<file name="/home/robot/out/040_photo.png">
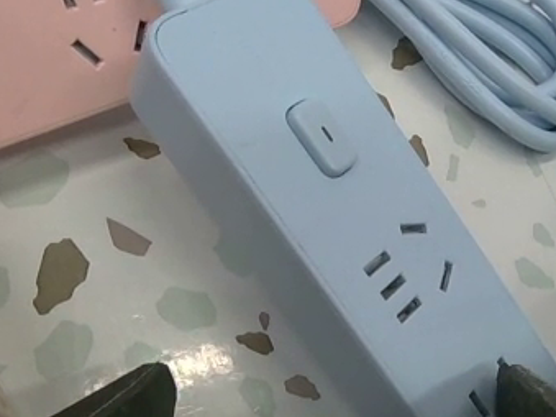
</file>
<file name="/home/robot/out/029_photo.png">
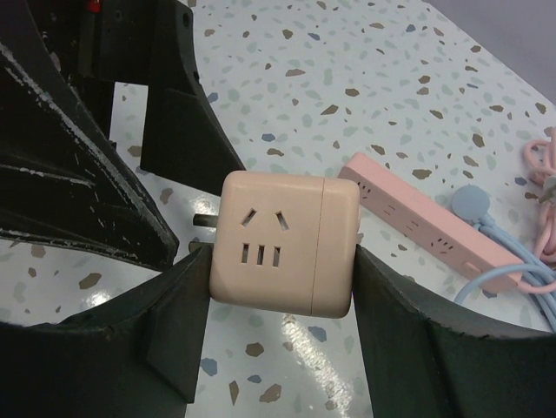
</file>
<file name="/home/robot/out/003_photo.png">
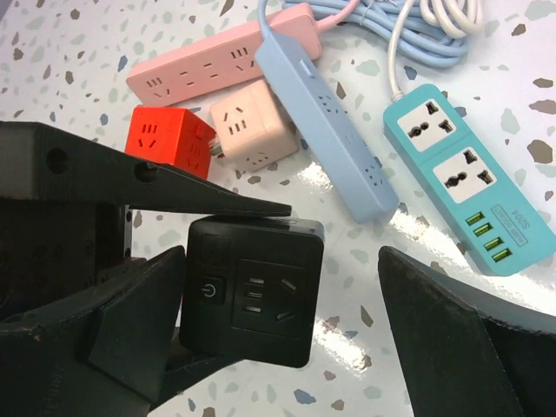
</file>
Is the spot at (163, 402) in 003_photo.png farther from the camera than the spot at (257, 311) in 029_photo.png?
No

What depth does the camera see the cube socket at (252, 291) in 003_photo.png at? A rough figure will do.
~14 cm

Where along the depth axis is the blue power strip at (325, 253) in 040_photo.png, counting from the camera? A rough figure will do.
~13 cm

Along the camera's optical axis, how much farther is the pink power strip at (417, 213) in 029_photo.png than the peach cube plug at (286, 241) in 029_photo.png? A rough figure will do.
~20 cm

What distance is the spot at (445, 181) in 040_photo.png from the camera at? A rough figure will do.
~21 cm

